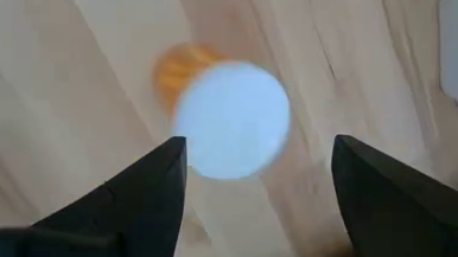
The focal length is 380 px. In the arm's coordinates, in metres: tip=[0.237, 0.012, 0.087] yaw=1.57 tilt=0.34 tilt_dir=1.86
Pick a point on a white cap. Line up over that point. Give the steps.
White cap: at (233, 109)
Going straight down, the gripper lands at: (223, 113)
Gap right in the picture ≈ 0.004 m
Gap up in the picture ≈ 0.001 m
Picture right, in the arm's axes = (cos(yaw), sin(yaw)) = (cos(1.57), sin(1.57)) = (0.001, 1.000)
Picture up, in the arm's axes = (-sin(yaw), cos(yaw)) = (-1.000, 0.001)
Move = gap right · picture right + gap up · picture up = 0.004 · (0.001, 1.000) + 0.001 · (-1.000, 0.001) = (-0.001, 0.004) m
Goal = tip + move = (0.237, 0.012) + (-0.001, 0.004) = (0.236, 0.016) m
Distance to move = √((-0.001)² + 0.004²) = 0.004 m
Lined up before the move (within 0.02 m)? 0.004 < 0.02, so yes
